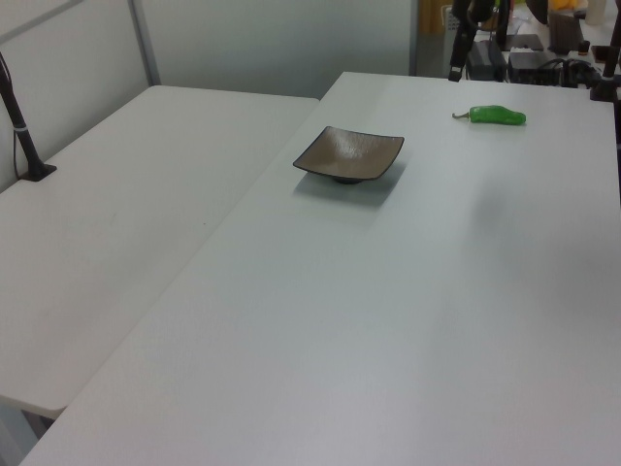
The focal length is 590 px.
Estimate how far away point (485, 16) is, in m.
1.082
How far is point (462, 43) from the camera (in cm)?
108.4
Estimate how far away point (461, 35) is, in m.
1.080
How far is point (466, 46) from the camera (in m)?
1.085
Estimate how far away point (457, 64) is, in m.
1.111
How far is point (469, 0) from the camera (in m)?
1.060
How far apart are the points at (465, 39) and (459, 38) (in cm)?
1.1
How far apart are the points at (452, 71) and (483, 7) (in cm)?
12.8
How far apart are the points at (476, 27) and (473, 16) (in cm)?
6.0
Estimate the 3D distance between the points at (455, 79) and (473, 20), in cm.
11.5
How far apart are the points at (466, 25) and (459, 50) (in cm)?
4.7
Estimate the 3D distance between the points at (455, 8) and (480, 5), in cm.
4.8
